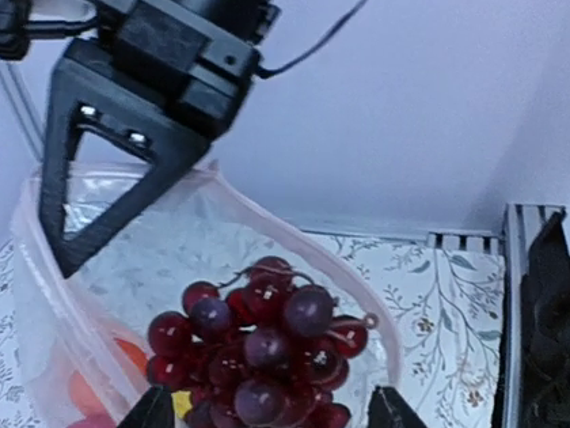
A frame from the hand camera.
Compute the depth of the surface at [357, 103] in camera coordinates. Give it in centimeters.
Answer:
50.4 cm.
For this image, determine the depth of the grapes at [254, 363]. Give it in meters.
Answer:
0.181 m.
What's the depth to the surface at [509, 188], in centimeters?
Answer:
51.7 cm.
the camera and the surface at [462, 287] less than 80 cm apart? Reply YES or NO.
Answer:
YES.
